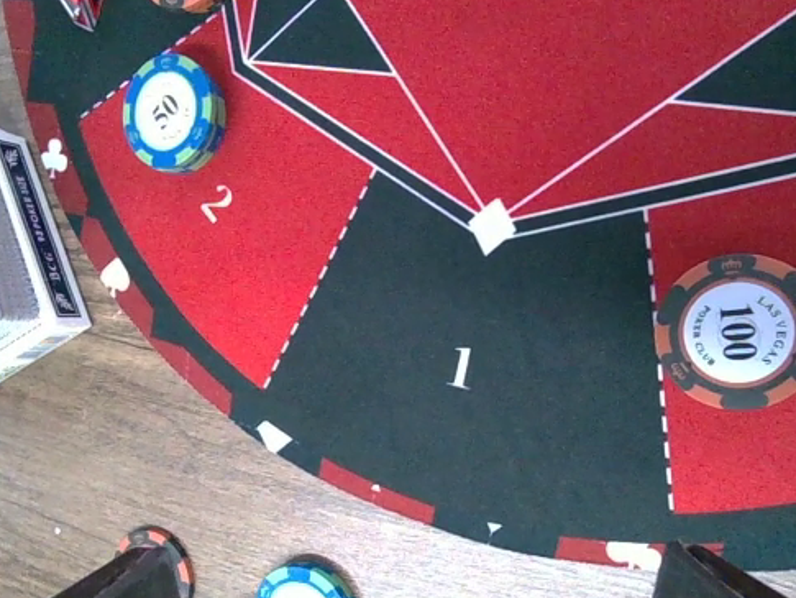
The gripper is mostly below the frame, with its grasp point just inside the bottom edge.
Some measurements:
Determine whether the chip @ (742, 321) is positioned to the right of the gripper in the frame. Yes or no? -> Yes
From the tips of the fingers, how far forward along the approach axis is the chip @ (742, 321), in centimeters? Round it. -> 8 centimeters
